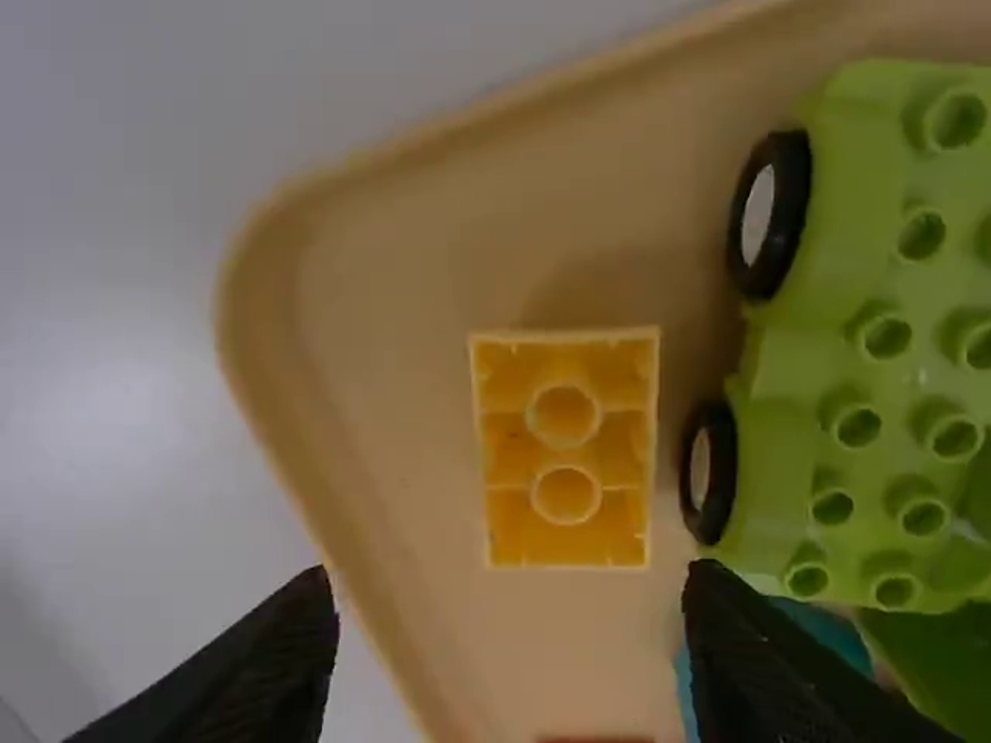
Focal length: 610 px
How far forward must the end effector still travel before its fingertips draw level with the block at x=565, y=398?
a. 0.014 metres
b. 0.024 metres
b
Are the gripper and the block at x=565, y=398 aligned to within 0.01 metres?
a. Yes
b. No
b
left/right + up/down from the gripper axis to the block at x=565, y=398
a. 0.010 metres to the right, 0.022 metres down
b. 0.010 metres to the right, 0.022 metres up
b
